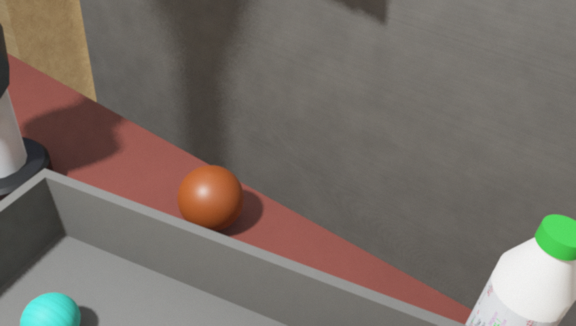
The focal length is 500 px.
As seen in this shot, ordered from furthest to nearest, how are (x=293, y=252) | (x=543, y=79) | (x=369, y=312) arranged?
(x=543, y=79)
(x=293, y=252)
(x=369, y=312)

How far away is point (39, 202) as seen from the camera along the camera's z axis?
1.473 feet

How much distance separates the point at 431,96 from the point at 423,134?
64mm

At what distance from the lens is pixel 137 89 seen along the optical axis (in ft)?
3.63

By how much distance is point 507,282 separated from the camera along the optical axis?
35.1 centimetres

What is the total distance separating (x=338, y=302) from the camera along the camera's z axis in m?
0.39

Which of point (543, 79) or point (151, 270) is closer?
point (151, 270)

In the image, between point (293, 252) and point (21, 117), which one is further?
point (21, 117)

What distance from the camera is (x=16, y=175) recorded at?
19.80 inches

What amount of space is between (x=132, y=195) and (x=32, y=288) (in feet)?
0.47

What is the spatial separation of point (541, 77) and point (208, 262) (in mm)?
455

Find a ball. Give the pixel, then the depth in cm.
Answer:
[210,197], 47.1 cm

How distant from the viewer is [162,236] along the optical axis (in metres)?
0.43

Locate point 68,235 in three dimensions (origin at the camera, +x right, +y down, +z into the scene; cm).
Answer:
(-21.5, 7.1, 48.7)

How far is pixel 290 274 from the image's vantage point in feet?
1.28

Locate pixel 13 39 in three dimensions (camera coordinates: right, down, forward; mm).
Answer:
(-882, -396, 1596)

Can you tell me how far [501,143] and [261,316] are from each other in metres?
0.42

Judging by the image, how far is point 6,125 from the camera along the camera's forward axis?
1.571 feet
